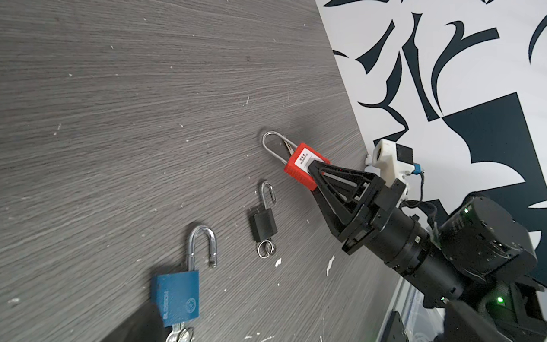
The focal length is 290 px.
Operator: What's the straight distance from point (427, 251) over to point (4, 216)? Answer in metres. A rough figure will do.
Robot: 0.35 m
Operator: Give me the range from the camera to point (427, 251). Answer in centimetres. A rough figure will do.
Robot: 30 cm from the camera.
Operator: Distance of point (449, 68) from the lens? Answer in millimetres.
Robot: Looks like 554 mm.
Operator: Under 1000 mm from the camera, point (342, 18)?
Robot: yes
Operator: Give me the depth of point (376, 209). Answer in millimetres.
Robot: Estimated at 306 mm.
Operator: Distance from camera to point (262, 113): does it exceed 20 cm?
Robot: yes
